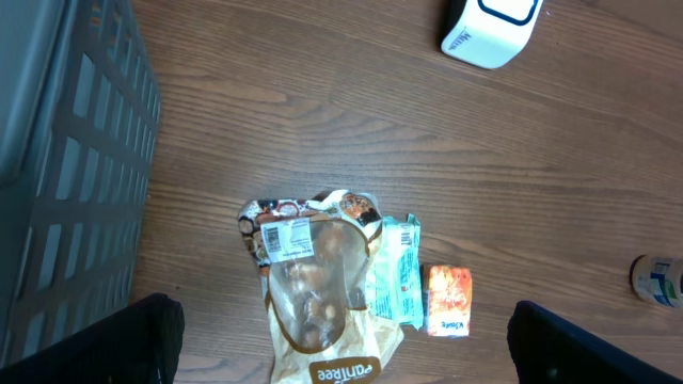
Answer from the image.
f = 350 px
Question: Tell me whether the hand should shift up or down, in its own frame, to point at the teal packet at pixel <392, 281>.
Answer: down

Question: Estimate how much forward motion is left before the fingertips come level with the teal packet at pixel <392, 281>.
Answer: ~223mm

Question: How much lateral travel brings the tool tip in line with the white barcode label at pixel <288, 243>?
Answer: left: 54mm

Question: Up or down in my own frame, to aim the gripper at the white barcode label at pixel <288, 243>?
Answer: down

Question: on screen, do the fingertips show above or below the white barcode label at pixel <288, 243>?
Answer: below

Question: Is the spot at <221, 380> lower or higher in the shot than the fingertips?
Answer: lower

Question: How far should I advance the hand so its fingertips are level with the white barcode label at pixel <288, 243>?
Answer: ~213mm

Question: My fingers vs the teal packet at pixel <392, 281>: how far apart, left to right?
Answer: right: 52mm

